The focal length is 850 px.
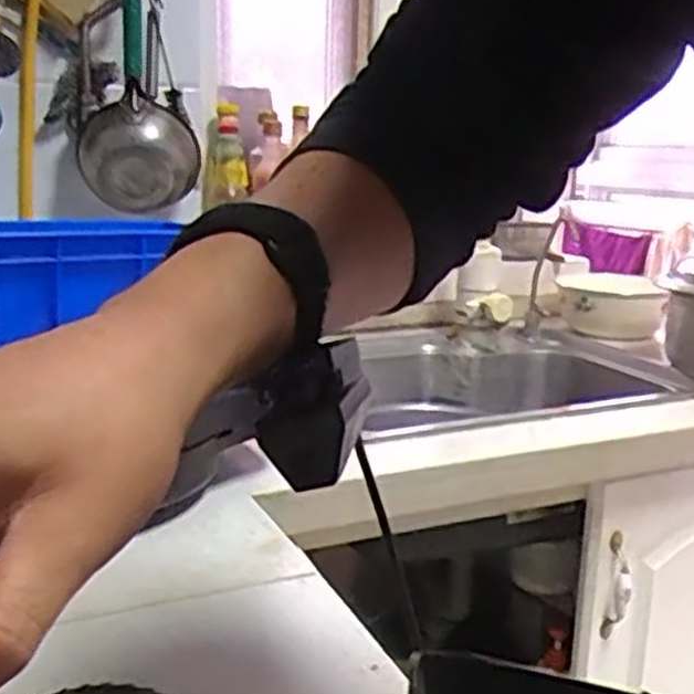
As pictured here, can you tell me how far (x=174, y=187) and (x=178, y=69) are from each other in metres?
0.171

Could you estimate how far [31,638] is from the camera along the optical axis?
18.8 cm

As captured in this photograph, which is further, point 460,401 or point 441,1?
point 460,401

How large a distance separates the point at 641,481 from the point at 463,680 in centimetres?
89.5

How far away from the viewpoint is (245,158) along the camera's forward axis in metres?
1.349

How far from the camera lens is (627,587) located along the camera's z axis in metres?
1.044

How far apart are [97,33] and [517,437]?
78.8 cm

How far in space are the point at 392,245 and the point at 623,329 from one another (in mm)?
1159

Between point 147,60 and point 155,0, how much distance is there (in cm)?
7.7

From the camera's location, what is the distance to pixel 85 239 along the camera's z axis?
644 millimetres

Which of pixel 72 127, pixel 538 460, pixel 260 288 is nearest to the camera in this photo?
pixel 260 288

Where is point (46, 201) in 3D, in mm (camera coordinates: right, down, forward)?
(-424, -206, 1174)

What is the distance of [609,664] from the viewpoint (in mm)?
1078

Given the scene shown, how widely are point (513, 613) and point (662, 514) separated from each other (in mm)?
550

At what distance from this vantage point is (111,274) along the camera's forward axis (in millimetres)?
666

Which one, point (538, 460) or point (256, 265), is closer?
point (256, 265)

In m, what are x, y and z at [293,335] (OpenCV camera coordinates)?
(-0.020, -0.004, 0.312)

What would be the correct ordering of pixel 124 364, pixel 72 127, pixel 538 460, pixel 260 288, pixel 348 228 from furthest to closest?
pixel 72 127
pixel 538 460
pixel 348 228
pixel 260 288
pixel 124 364

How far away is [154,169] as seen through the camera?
3.701 ft

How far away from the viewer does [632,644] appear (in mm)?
1086

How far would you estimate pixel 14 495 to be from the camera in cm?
20.2

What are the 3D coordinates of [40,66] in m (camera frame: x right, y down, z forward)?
(-0.410, -0.375, 1.110)

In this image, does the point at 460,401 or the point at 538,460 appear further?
the point at 460,401
